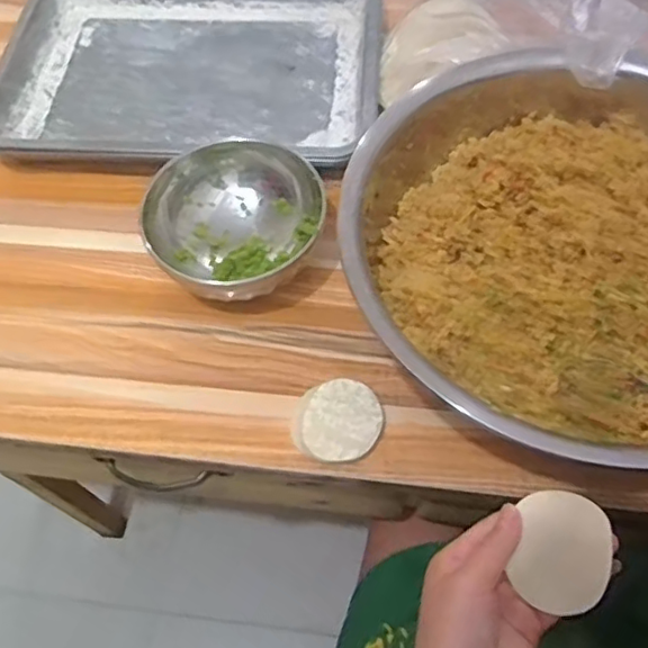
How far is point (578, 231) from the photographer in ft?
1.709

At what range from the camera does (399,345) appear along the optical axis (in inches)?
16.86

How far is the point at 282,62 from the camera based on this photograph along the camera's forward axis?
73.8cm

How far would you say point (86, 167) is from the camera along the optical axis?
66.7 centimetres

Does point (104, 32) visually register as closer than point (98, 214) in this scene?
No

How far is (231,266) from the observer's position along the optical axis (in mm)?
571

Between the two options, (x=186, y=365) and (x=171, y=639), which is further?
(x=171, y=639)

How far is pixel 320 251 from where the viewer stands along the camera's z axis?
60.9cm

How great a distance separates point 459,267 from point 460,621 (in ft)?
0.914

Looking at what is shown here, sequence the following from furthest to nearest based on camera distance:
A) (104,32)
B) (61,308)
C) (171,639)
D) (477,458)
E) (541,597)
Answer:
(171,639), (104,32), (61,308), (477,458), (541,597)

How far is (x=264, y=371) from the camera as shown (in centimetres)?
55.0

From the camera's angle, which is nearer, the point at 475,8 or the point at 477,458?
the point at 477,458

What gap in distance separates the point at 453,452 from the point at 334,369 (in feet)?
0.380

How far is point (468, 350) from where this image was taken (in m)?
0.502

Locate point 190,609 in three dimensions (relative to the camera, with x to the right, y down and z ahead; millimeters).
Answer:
(-219, 469, 1093)

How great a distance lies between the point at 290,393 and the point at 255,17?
1.566 feet

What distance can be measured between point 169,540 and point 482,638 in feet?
2.918

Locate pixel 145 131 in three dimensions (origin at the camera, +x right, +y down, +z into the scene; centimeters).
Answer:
(-18.5, -20.0, 68.9)

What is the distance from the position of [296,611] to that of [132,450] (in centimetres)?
72.4

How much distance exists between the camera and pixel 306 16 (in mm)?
768

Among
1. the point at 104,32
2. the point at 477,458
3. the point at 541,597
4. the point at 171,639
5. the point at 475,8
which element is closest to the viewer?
the point at 541,597

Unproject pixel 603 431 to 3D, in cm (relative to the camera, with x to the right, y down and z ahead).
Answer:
(20.2, 7.8, 48.1)

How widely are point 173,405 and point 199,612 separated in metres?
0.686
